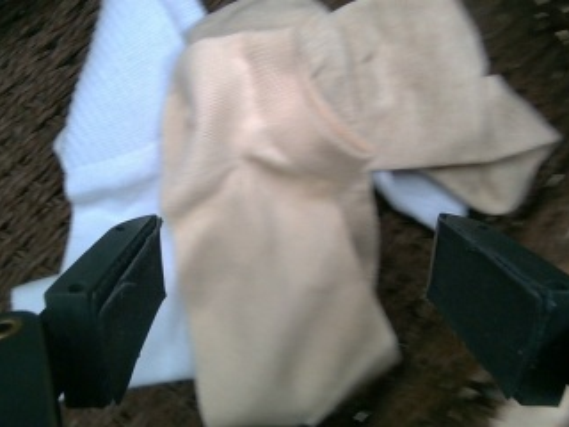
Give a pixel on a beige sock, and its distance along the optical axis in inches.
(283,267), 6.2 in
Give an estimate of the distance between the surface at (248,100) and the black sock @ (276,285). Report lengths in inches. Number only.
Not in the image
